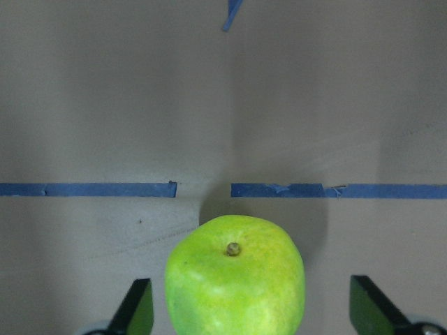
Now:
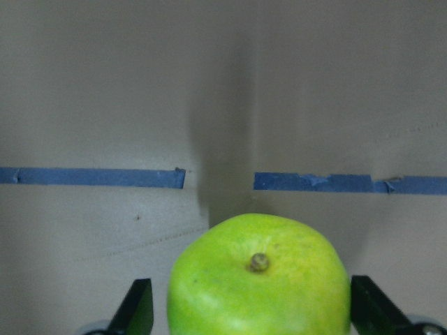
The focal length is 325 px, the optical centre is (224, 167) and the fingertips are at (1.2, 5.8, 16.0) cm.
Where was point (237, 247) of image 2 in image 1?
[216, 239]
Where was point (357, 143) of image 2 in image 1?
[310, 159]
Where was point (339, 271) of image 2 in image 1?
[290, 251]
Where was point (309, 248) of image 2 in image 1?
[270, 236]
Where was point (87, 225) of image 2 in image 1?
[100, 228]
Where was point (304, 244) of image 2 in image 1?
[266, 234]
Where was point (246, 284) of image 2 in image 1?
[222, 262]
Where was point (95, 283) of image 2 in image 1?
[106, 276]
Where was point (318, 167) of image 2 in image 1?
[281, 178]
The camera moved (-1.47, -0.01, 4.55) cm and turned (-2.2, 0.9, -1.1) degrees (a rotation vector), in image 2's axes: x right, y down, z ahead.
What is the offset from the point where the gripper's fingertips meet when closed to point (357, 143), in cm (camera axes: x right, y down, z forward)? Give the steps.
In image 1: (310, 159)
Lens distortion: small
Corrected for the turn = (310, 159) rotated by (2.2, -0.9, 1.1) degrees = (305, 148)
Disparity in x = 305 - 357 = -52 px
Pixels from centre = 305 - 224 = 81 px
Depth = (focal length * move right - pixels from centre * move ahead) / disparity = (325 * (-1.47) - 81 * 4.55) / (-52) = (-477.75 - 368.55) / (-52) = -846.3 / (-52) = 16.3 cm
Right of the camera = (x - centre x) * depth / focal length = (357 - 224) * 16.3 / 325 = 6.7 cm
Down from the camera = (y - centre y) * depth / focal length = (143 - 167) * 16.3 / 325 = -1.2 cm
From the fingertips = (right, down, depth) - fingertips = (6.7, -1.2, 16.3) - (1.2, 5.8, 16.0) = (5.5, -7.0, 0.3) cm
Between the fingers? no
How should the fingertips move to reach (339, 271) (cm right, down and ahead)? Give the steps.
In image 1: (290, 251)
Lens distortion: small
Corrected for the turn = (290, 251) rotated by (2.2, -0.9, 1.1) degrees = (283, 239)
Disparity in x = 283 - 339 = -56 px
Pixels from centre = 283 - 224 = 59 px
Depth = (focal length * move right - pixels from centre * move ahead) / disparity = (325 * (-1.47) - 59 * 4.55) / (-56) = (-477.75 - 268.45) / (-56) = -746.2 / (-56) = 13.3 cm
Right of the camera = (x - centre x) * depth / focal length = (339 - 224) * 13.3 / 325 = 4.7 cm
Down from the camera = (y - centre y) * depth / focal length = (271 - 167) * 13.3 / 325 = 4.3 cm
From the fingertips = (right, down, depth) - fingertips = (4.7, 4.3, 13.3) - (1.2, 5.8, 16.0) = (3.5, -1.5, -2.7) cm
Between the fingers? maybe
